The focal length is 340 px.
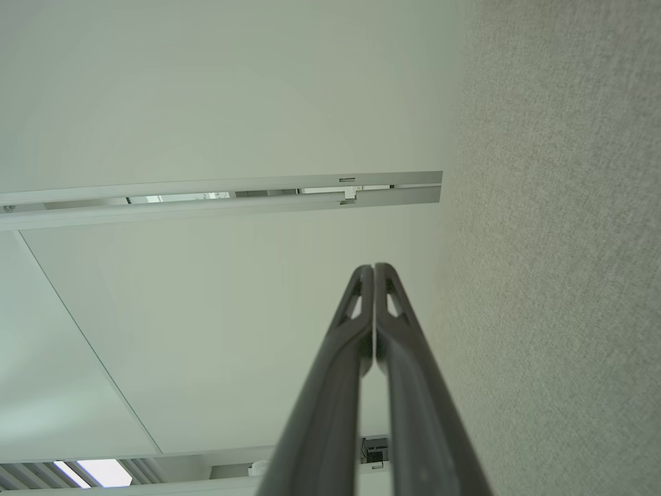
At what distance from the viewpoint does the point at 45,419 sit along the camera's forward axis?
120.1 cm

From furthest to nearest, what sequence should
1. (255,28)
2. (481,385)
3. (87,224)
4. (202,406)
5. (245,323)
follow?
(202,406) → (245,323) → (87,224) → (255,28) → (481,385)

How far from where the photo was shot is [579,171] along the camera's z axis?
6.66 inches

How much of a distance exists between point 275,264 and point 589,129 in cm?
77.8

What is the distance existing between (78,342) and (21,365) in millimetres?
225

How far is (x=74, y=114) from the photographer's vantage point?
697mm

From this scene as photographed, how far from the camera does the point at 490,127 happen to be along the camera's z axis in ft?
0.884

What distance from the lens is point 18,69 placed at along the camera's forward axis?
0.657 metres

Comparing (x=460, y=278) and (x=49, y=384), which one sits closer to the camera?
(x=460, y=278)

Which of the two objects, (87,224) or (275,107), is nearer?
(275,107)

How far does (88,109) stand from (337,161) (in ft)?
1.639

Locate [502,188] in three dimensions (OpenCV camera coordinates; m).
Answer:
(0.132, -0.046, 0.251)

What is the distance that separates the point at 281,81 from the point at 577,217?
616 millimetres

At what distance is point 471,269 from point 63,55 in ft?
2.626

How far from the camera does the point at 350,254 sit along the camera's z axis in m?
0.866

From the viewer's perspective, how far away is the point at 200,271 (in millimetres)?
896

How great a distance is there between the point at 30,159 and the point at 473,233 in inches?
35.36

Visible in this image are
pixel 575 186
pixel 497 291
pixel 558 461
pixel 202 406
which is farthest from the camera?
pixel 202 406

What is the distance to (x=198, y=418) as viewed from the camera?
122.9 cm

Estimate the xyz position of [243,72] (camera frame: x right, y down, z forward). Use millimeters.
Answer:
(-165, -331, 652)

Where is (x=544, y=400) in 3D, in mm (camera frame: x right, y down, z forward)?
(140, 101, 210)

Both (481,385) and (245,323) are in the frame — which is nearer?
(481,385)

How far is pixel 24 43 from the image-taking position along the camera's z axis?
0.633m
